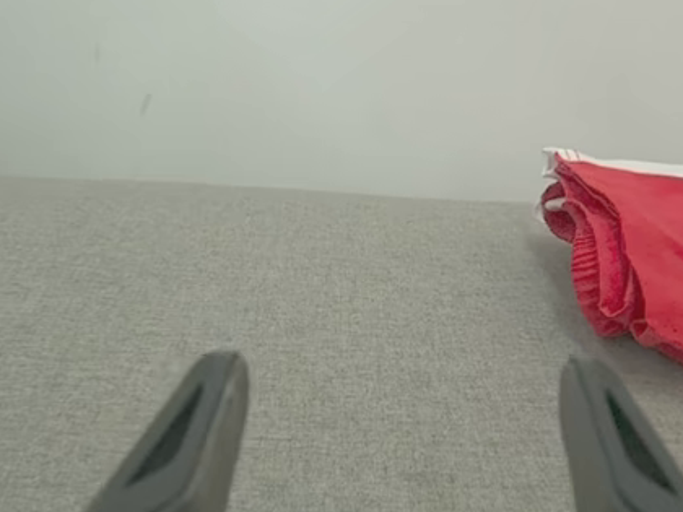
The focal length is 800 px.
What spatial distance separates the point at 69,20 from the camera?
0.600m

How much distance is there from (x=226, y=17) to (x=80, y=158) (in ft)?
0.542

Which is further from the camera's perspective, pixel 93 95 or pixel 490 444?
pixel 93 95

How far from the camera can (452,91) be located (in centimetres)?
62.3

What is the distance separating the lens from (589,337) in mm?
330

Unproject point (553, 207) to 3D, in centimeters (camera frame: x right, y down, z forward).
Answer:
(10.2, -2.3, 37.8)

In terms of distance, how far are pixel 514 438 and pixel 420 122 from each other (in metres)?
0.405

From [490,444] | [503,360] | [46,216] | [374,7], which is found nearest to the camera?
[490,444]

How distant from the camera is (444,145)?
0.645m

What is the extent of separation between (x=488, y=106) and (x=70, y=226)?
0.359m

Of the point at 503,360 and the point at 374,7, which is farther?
the point at 374,7

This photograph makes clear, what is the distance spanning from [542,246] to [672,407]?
0.135 meters

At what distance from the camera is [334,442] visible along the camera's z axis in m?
0.260

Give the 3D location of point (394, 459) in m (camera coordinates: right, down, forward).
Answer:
(0.017, 0.065, 0.255)

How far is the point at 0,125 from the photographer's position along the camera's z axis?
63.6 centimetres

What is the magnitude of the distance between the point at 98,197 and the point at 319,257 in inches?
5.03

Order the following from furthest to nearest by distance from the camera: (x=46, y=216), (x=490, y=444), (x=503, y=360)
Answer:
1. (x=46, y=216)
2. (x=503, y=360)
3. (x=490, y=444)

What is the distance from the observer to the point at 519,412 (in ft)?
0.921

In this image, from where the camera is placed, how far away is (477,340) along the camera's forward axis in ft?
1.047

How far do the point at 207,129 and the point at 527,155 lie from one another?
0.849 ft

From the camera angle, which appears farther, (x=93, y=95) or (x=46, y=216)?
(x=93, y=95)

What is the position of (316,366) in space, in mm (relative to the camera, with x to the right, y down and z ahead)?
(-9, 41, 296)

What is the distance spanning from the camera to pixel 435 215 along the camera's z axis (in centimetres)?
43.8
